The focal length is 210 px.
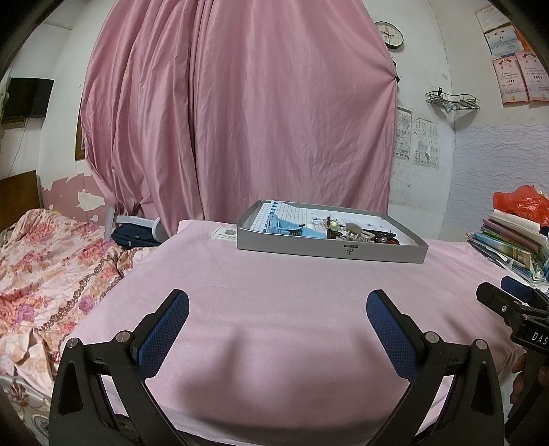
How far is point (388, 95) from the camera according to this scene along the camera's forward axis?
736mm

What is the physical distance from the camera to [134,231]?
80.0cm

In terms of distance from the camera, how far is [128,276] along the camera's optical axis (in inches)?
8.77

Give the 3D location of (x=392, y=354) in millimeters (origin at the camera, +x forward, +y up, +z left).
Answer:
(69, -53, -50)

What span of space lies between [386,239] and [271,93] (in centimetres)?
79.1

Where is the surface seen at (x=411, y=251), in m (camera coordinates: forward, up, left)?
(0.312, -0.036, -0.238)

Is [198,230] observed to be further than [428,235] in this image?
No

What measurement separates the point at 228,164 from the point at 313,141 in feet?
1.275

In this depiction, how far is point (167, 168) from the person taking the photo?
739 millimetres

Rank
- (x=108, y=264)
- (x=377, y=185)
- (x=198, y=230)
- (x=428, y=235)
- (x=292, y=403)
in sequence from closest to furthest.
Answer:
1. (x=292, y=403)
2. (x=198, y=230)
3. (x=108, y=264)
4. (x=377, y=185)
5. (x=428, y=235)

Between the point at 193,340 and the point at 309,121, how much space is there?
0.887 metres

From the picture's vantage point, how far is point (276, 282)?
255mm

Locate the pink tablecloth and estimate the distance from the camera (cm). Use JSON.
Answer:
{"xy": [292, 281], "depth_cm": 25.9}

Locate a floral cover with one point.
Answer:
[51, 261]

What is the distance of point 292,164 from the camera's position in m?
0.893

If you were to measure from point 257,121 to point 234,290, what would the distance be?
84.6 cm

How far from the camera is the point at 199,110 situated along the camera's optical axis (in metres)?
0.749

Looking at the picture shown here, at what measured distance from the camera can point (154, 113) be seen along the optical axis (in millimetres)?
684

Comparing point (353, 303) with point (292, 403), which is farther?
point (353, 303)

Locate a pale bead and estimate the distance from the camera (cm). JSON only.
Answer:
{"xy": [334, 225], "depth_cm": 40.8}

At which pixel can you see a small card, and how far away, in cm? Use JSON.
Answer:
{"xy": [225, 233], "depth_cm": 39.4}
